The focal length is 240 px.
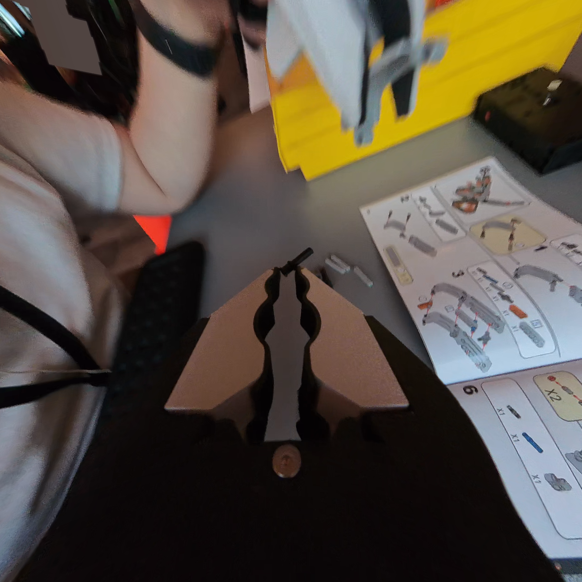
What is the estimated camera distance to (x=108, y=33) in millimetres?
2273

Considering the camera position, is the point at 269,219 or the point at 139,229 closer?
the point at 269,219

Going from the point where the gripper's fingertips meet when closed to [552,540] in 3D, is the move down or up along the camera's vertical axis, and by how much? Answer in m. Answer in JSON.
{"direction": "down", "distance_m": 0.131}

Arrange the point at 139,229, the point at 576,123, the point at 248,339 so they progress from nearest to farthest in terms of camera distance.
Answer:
1. the point at 248,339
2. the point at 576,123
3. the point at 139,229

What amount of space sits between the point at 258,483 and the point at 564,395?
18.2 centimetres

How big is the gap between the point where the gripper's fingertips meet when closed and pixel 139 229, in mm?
2222

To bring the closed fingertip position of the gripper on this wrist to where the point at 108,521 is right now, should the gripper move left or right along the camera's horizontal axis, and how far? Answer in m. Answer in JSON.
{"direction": "left", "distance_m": 0.030}

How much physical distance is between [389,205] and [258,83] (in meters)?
1.437

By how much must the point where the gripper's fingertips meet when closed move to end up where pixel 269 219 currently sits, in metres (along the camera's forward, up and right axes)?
(0.151, 0.076, -0.025)

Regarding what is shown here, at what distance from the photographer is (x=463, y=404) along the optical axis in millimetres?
149

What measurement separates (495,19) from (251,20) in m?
0.203

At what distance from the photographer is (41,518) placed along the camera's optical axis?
0.193m

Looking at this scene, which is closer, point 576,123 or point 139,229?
point 576,123

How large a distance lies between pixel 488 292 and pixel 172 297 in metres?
0.286

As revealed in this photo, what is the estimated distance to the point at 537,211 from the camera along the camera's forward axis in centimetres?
18.7

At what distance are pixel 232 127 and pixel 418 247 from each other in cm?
43.4

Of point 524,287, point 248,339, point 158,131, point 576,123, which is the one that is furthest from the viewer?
point 158,131

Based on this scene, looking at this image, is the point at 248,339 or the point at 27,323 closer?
the point at 248,339

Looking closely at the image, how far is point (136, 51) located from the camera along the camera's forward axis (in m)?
2.618

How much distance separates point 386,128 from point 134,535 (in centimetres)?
33.7

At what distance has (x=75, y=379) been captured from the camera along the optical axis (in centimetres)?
22.4

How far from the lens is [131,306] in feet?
0.951

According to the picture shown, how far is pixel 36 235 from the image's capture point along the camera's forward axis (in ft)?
0.743

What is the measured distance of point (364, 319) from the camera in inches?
3.72

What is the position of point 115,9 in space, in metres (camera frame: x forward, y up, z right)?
(2.510, 2.896, -1.806)

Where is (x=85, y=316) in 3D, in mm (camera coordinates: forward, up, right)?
(243, -25, -204)

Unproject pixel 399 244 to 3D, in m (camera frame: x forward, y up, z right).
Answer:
(0.220, 0.042, 0.098)
